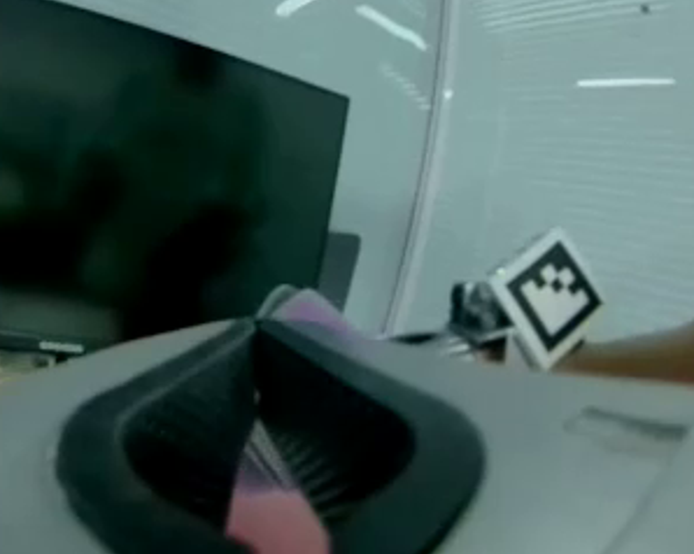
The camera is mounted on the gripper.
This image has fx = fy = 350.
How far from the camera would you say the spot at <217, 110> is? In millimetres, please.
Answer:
347mm
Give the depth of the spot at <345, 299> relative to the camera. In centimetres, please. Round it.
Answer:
82cm
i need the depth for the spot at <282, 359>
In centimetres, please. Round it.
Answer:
10cm
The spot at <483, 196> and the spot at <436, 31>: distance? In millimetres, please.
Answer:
463mm
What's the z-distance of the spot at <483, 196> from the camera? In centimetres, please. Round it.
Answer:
86cm
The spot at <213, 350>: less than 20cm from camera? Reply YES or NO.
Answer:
YES
